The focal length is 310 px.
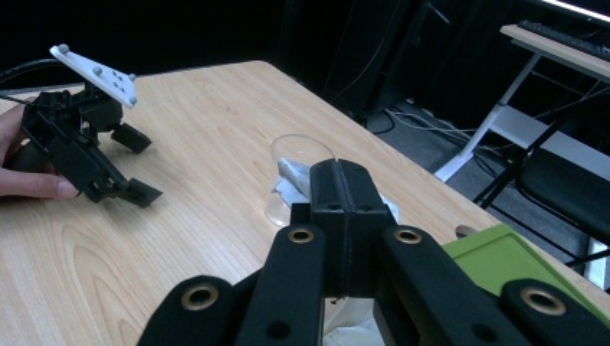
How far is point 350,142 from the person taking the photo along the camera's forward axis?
547 millimetres

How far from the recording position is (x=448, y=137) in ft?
6.535

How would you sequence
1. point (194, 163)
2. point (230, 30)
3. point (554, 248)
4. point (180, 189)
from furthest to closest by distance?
point (554, 248), point (230, 30), point (194, 163), point (180, 189)

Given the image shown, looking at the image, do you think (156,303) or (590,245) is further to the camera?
(590,245)

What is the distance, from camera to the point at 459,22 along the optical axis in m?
1.827

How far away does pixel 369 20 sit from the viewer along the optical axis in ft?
4.700

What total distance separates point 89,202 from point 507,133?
182.9cm

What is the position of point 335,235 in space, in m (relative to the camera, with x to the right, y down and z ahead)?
(0.008, 0.017, 0.083)

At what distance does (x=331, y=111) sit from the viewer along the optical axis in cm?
61.4

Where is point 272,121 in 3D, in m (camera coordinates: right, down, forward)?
(-0.054, -0.086, 0.533)

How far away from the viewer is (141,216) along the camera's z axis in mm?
330

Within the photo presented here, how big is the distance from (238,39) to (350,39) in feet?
1.987

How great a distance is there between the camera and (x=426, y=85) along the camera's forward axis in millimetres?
2099

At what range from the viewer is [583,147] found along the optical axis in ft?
4.663

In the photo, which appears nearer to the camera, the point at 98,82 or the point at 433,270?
the point at 433,270

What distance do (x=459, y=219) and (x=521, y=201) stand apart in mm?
1535

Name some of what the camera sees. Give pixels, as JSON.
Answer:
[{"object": "clear plastic cup", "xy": [298, 176]}]

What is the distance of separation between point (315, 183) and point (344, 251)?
1.07 inches
